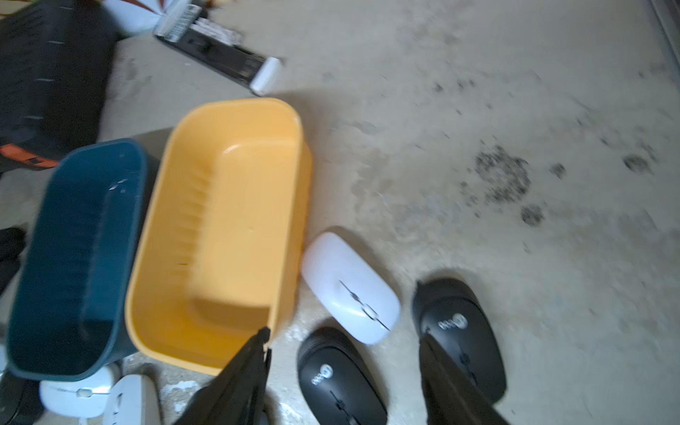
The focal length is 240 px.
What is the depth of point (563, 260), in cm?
21.0
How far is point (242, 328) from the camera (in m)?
0.264
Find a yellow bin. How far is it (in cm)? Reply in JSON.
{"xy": [213, 281], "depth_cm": 28.5}
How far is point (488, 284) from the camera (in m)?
0.221
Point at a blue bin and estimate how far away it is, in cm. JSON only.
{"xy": [67, 334], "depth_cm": 30.5}
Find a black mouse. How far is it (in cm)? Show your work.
Location: (338, 387)
Edge pixels: (306, 401), (367, 368)
Size in the image = √((367 - 306)² + (401 - 368)²) = 69 px
Physical size ≈ 6.1 cm
Depth = focal length × physical size / size in the image = 240 × 6.1 / 69 = 21.2 cm
